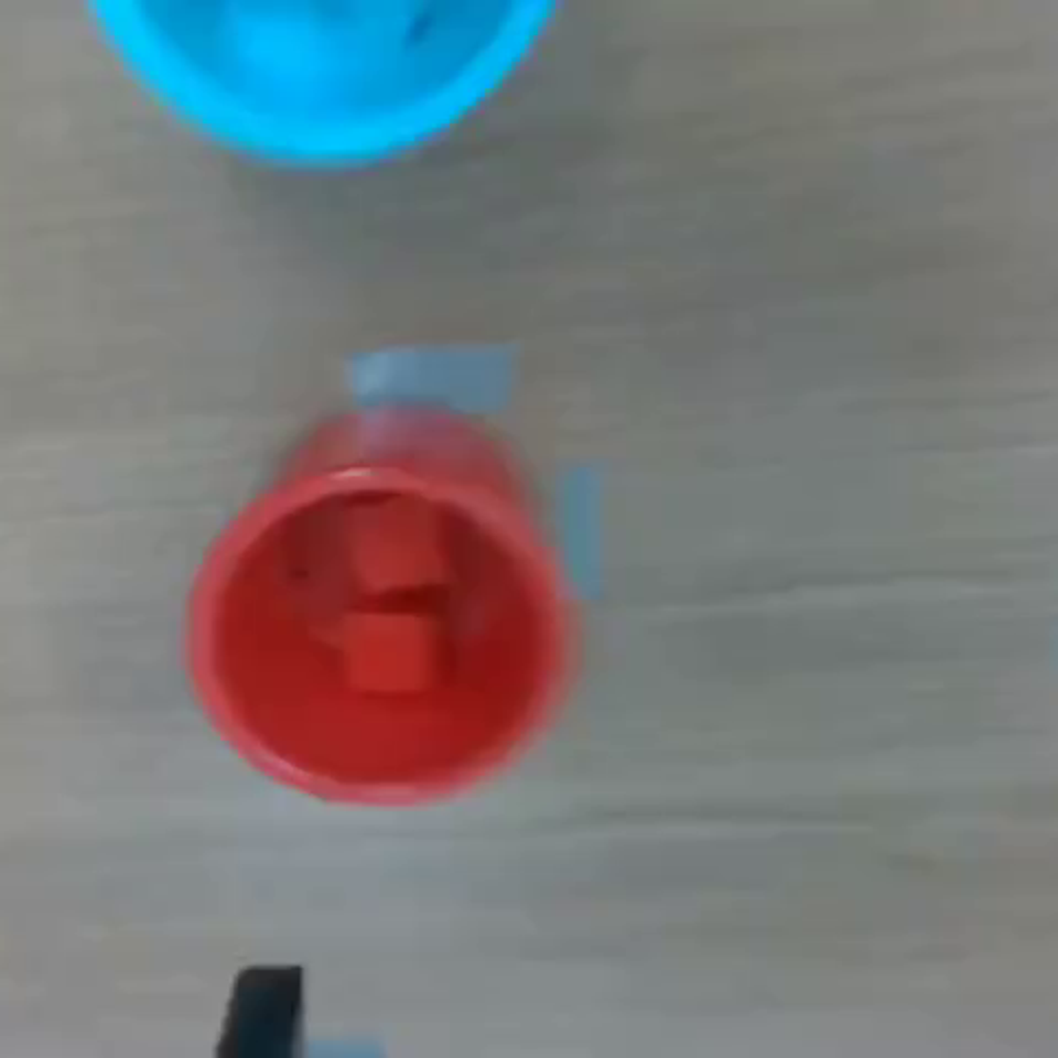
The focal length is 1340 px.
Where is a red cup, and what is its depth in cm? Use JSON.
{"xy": [378, 649], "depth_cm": 38.0}
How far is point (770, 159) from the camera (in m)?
0.349
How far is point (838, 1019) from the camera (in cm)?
47.7
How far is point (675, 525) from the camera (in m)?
0.396
